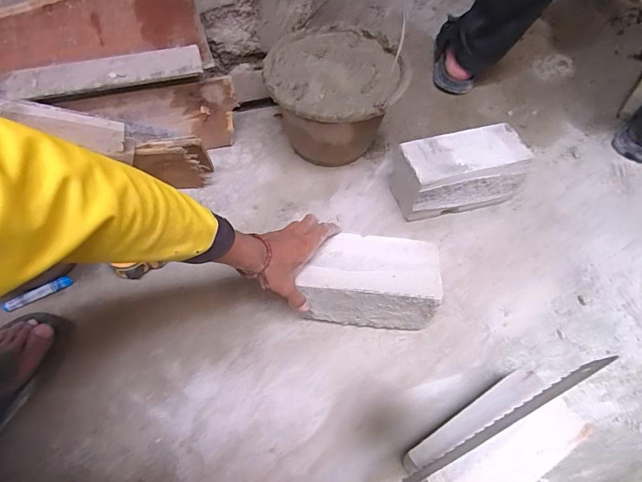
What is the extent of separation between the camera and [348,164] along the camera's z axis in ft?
2.640

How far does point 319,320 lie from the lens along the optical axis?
61.1cm

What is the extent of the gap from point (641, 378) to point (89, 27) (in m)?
1.016

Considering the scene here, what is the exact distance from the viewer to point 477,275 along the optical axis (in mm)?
679

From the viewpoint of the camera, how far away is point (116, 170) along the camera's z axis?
0.303 m

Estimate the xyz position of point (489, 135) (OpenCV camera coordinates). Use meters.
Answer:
(0.281, -0.177, 0.731)

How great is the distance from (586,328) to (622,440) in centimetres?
15.8

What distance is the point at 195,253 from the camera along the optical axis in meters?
0.400

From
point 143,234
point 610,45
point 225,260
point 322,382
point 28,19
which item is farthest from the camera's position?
point 610,45

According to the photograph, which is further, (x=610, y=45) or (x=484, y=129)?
(x=610, y=45)

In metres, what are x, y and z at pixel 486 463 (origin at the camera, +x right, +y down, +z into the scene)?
(0.186, 0.254, 0.464)

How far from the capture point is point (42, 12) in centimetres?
64.5

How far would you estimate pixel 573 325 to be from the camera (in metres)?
0.641

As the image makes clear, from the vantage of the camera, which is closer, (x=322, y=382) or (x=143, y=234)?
(x=143, y=234)

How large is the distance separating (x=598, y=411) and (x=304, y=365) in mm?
399

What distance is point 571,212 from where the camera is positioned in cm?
76.5

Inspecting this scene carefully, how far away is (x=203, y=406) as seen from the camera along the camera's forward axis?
529 millimetres

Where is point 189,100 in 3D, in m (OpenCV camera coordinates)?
(-0.244, -0.257, 0.742)

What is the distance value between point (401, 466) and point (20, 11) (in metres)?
0.894

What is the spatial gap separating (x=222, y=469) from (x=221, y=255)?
0.920ft

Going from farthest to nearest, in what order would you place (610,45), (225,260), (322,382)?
(610,45), (322,382), (225,260)

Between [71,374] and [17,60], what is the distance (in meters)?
0.563

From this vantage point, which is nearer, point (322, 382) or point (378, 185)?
point (322, 382)
